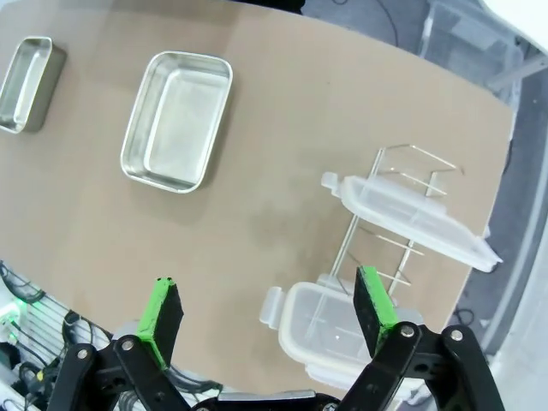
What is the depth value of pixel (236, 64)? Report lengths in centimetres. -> ~42.8 cm
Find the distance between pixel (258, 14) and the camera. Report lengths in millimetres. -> ~423 mm
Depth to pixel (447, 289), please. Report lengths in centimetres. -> ~42.4 cm
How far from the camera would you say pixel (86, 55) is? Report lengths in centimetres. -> ~45.0 cm
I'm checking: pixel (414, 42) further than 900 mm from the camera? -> yep
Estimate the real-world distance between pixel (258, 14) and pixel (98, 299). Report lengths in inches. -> ~21.1 in
